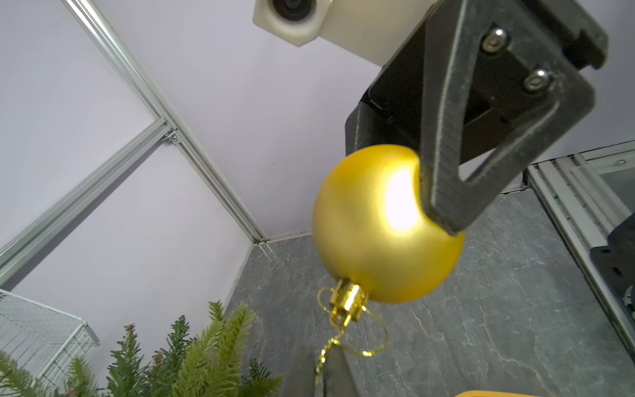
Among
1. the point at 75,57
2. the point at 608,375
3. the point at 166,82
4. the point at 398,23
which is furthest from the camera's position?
the point at 166,82

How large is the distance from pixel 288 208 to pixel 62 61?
1.825ft

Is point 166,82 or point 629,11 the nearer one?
point 629,11

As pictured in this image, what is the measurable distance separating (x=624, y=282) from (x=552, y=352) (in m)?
0.133

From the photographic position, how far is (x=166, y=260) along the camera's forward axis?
0.616 m

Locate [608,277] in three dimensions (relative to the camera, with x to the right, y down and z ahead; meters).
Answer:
(0.400, 0.103, 0.385)

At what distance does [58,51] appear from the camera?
1.656 feet

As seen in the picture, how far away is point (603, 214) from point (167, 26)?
86.2cm

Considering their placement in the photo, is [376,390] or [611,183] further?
[611,183]

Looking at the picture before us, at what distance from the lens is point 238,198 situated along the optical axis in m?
0.820

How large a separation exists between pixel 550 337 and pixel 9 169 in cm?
81.5

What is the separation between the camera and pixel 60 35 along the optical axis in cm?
51.4

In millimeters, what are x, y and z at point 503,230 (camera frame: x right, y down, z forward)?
(344, 56, 517)

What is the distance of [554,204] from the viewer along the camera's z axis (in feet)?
1.672

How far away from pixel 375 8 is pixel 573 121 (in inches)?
3.22

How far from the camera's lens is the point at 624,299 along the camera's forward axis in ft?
1.178

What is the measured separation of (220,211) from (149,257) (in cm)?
23.8

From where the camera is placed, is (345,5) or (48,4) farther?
(48,4)

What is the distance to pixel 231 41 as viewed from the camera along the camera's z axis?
0.553 m

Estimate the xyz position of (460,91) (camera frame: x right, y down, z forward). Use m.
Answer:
(0.041, -0.029, 0.080)

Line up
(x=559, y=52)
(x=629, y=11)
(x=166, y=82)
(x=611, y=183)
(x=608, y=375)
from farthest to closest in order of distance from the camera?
(x=166, y=82) > (x=611, y=183) > (x=629, y=11) > (x=608, y=375) > (x=559, y=52)

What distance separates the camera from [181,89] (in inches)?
25.28

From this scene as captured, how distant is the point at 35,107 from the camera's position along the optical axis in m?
0.458
